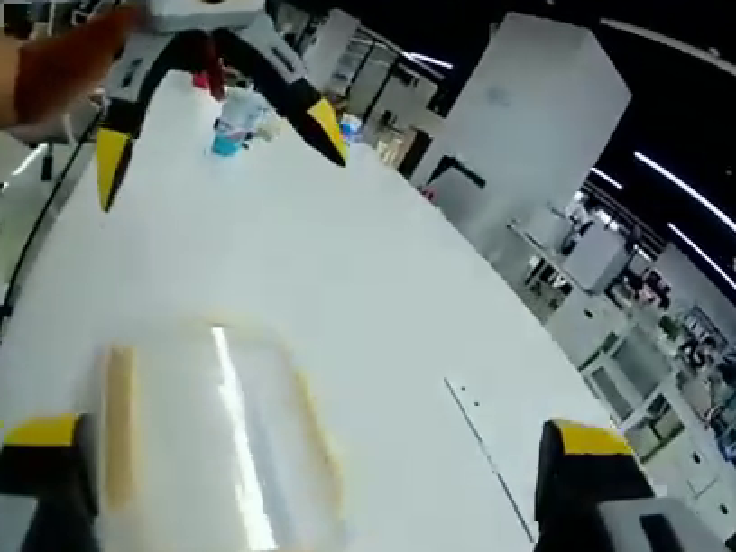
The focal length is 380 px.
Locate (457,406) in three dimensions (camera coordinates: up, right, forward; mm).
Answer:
(-190, 134, 523)

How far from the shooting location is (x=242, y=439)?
0.998ft

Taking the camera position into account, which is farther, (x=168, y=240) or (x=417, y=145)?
(x=417, y=145)

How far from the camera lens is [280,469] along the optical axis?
11.82 inches

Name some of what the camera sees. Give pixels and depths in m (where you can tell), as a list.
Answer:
- clear plastic storage box [213, 444]
- white table [383, 289]: 0.697 m
- small bottle [233, 128]: 0.772 m

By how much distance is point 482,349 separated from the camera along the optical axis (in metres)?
0.721

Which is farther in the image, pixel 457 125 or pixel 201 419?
pixel 457 125

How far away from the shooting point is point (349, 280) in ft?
2.147

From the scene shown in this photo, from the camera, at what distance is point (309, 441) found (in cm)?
34.5

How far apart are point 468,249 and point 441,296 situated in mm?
526

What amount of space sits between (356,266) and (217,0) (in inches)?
22.29

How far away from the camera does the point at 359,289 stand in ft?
2.126

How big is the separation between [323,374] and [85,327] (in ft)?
0.881

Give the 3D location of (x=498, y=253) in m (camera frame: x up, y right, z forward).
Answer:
(0.186, 1.150, 3.191)

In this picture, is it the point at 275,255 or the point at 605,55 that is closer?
the point at 275,255

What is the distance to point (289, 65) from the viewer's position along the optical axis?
0.233m

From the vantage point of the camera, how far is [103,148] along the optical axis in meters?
0.172

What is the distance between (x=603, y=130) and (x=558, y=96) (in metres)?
0.811
